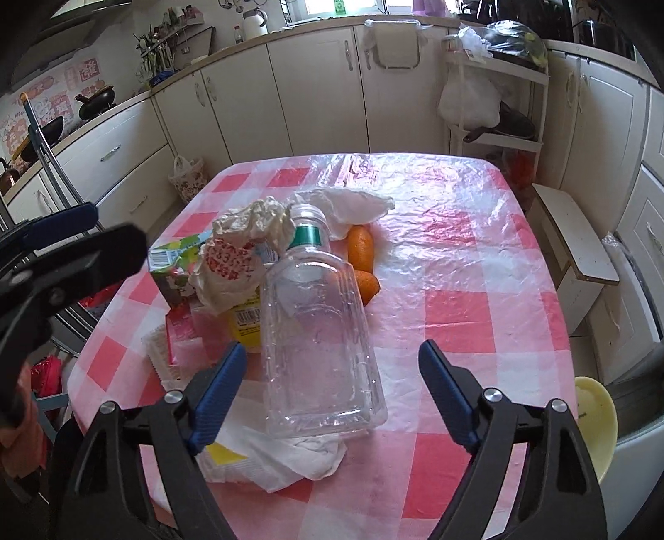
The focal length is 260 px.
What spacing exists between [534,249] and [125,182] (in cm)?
148.1

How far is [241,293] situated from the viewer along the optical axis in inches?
6.17

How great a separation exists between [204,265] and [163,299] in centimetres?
13.6

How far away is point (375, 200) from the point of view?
0.24 metres

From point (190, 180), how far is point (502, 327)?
55.59 inches

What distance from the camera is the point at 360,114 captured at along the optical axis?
3.025 feet

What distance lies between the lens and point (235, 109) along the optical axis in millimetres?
969

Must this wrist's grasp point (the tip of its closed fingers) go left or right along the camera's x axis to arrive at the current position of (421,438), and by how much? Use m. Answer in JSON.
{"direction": "right", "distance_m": 0.053}

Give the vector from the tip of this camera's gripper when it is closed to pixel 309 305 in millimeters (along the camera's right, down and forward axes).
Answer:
(-12, -23, -5)

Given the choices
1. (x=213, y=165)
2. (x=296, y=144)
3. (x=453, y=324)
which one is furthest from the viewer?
(x=213, y=165)

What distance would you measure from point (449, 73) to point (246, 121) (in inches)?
36.60

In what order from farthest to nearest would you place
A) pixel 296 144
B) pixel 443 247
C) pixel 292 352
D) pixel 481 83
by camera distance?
pixel 296 144 > pixel 481 83 > pixel 443 247 > pixel 292 352

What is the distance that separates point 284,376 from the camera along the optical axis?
0.11 metres

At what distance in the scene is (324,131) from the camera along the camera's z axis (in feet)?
3.36

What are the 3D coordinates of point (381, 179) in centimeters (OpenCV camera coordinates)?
(6.6, -13.2, 32.1)

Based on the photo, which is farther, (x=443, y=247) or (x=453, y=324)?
(x=443, y=247)

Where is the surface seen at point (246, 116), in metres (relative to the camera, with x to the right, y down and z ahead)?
(-0.412, -0.776, 1.000)

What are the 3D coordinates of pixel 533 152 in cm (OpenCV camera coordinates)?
(76.3, -47.6, 65.4)

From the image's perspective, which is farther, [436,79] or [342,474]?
[436,79]

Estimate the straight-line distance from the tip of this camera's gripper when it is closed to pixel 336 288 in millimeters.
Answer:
32

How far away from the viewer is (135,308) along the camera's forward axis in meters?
0.23

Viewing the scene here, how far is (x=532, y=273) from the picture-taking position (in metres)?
0.18

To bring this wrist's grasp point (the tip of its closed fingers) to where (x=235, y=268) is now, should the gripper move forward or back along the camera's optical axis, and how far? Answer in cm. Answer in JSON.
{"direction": "forward", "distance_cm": 2.3}

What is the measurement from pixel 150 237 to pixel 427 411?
1465 mm

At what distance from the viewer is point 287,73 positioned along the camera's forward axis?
0.82 m

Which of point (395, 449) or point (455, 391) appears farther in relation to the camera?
point (395, 449)

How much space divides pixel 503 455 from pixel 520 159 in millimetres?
1090
